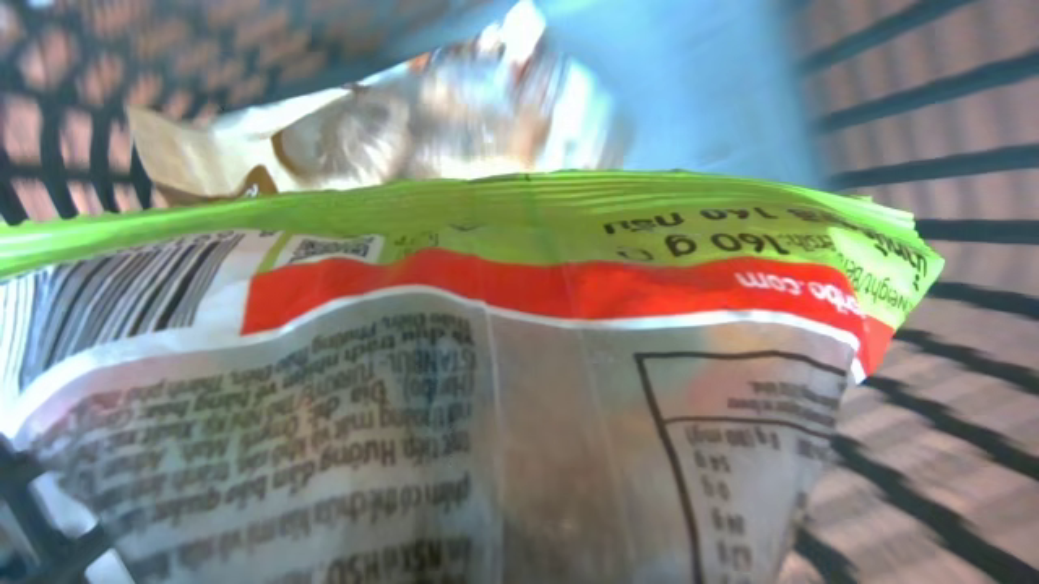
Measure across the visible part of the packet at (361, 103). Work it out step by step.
Physical span ≈ 25.3 cm
Endpoints: (129, 124), (598, 82)
Apparent span = √((598 - 129)² + (124 - 82)²) = 471 px
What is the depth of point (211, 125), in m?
0.29
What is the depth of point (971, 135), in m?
0.23
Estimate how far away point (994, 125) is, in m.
0.22
